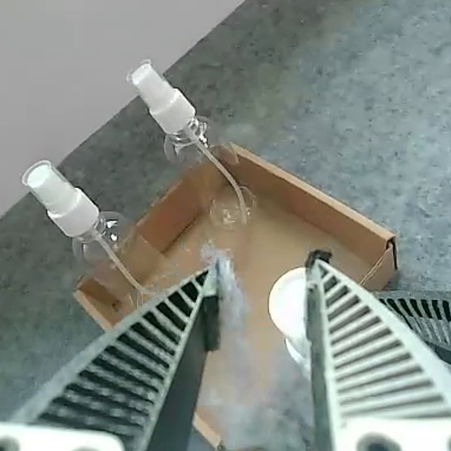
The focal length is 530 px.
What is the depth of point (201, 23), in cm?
53.3
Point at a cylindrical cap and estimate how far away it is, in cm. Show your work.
Pixel: (73, 211)
Edge pixels: (31, 167), (89, 229)
Size in pixels = √((89 - 31)² + (229 - 167)²) = 85 px
True size ≈ 4.5 cm
Distance = focal length · true size / size in pixels = 530 · 4.5 / 85 = 28.1 cm
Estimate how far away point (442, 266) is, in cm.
33.3
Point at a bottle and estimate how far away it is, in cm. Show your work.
Pixel: (110, 249)
Edge pixels: (73, 249), (111, 211)
Size in pixels = √((111 - 73)² + (249 - 211)²) = 54 px
True size ≈ 3.2 cm
Distance = focal length · true size / size in pixels = 530 · 3.2 / 54 = 31.4 cm
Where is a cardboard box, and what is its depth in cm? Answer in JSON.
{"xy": [299, 220], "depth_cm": 38.3}
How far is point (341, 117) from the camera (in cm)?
42.4
